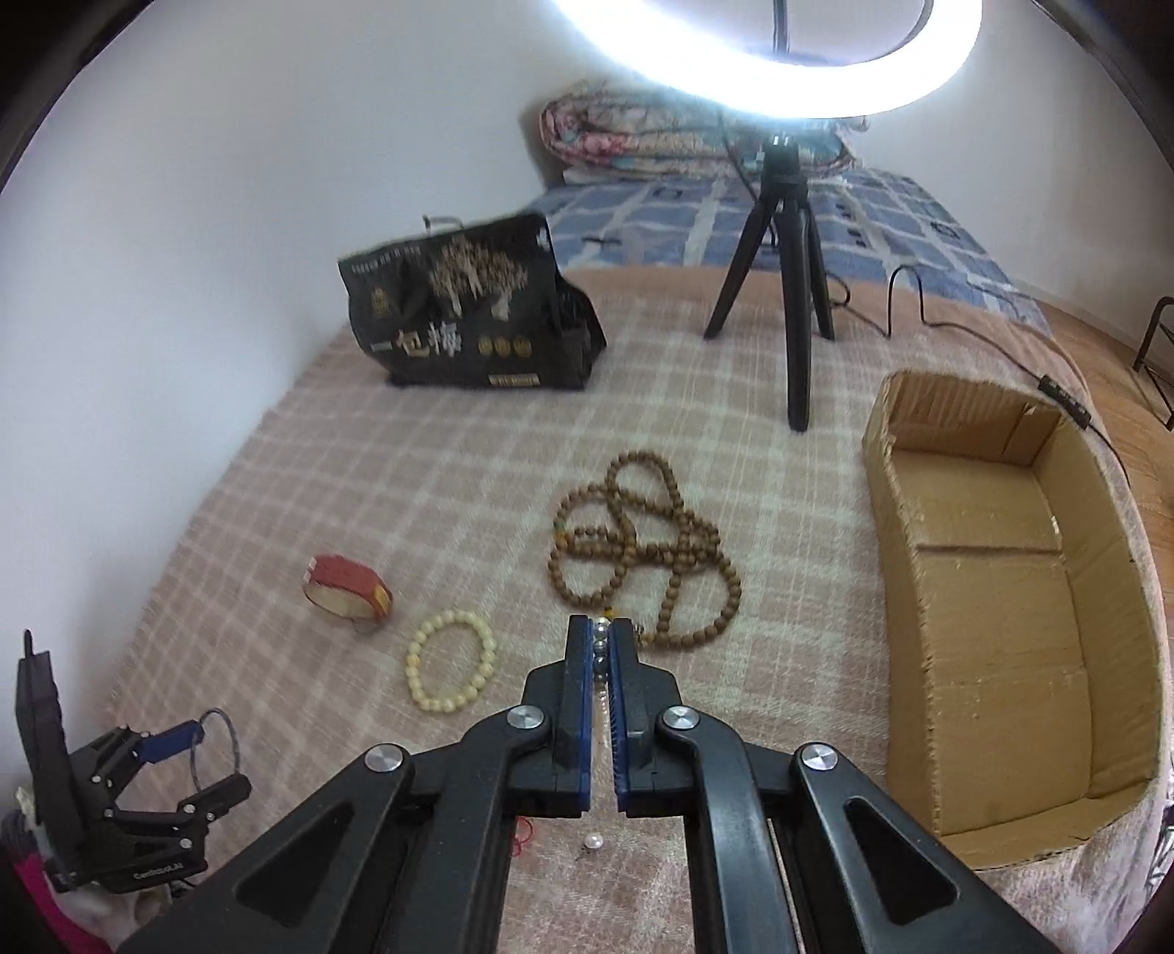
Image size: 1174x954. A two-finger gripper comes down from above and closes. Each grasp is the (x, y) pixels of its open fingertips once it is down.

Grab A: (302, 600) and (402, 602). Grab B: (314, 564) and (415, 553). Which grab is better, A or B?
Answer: A

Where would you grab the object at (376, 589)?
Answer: [[339, 624], [360, 562]]

